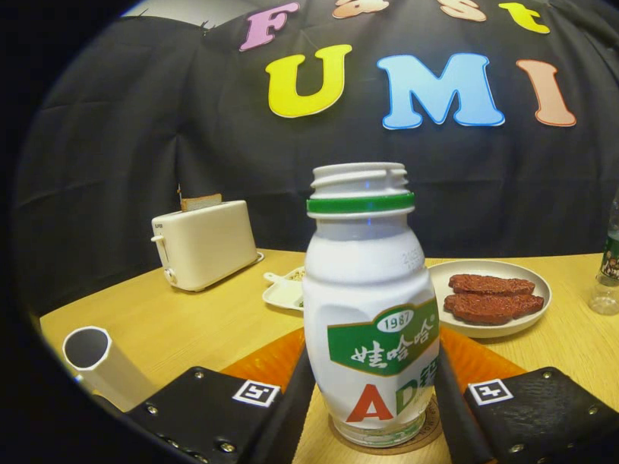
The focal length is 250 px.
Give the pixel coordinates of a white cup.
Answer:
(96,363)

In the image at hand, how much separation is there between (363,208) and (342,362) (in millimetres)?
67

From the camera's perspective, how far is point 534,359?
5.53 inches

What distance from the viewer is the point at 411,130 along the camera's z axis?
2.092 feet

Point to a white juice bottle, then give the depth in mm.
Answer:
(371, 288), 80 mm

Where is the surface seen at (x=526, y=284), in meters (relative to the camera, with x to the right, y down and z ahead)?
(0.299, 0.090, 0.246)

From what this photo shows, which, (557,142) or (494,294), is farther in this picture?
(557,142)

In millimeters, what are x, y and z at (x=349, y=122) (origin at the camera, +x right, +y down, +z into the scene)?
(110, -404, 725)

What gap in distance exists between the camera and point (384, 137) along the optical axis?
26.87 inches

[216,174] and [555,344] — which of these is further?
[216,174]

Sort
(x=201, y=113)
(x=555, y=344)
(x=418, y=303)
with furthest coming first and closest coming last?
1. (x=201, y=113)
2. (x=555, y=344)
3. (x=418, y=303)

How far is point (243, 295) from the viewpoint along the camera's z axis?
1.522 ft

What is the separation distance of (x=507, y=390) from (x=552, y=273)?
0.427 meters

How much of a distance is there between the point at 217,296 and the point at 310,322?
1.431 feet

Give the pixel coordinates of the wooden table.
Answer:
(590, 350)

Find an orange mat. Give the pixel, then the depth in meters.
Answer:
(264,361), 0.101 meters

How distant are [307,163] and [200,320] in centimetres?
66.0

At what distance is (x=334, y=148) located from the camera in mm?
773

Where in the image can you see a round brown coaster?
(421, 440)

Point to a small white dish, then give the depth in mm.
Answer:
(284,291), 422 mm

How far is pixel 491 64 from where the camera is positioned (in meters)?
0.437

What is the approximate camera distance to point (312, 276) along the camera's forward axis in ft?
0.301

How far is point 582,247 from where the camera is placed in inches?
16.65
